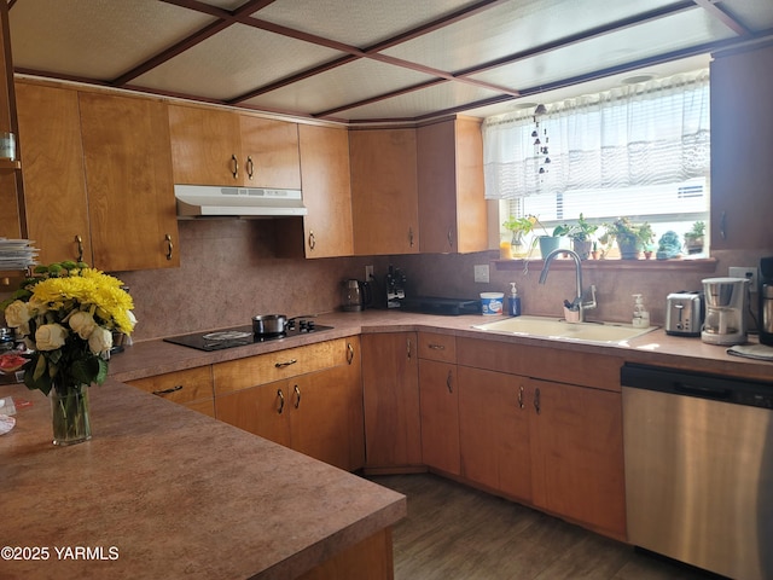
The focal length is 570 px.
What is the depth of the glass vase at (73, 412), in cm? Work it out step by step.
Edge pixels: (70, 388), (70, 445)
Physical size ≈ 14.2 cm
Size in the image = 445 - 388 = 57 px
Depth = focal length × physical size / size in the image = 570 × 14.2 / 57 = 142.0 cm
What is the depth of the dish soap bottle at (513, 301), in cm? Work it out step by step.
Edge pixels: (514, 282), (514, 316)
Physical size ≈ 20.0 cm
Size in the image = 316 - 282 = 34 px
Depth = focal length × physical size / size in the image = 570 × 20.0 / 34 = 335.3 cm
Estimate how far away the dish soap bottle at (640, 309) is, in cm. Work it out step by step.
Edge pixels: (640, 293), (640, 328)
Physical size ≈ 16.7 cm
Size in the image = 328 - 293 = 35 px
Depth = focal length × physical size / size in the image = 570 × 16.7 / 35 = 272.0 cm
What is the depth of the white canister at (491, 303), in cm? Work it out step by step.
Edge pixels: (480, 303), (503, 303)
Physical size ≈ 13.6 cm
Size in the image = 503 - 480 = 23 px
Depth = focal length × physical size / size in the image = 570 × 13.6 / 23 = 337.0 cm
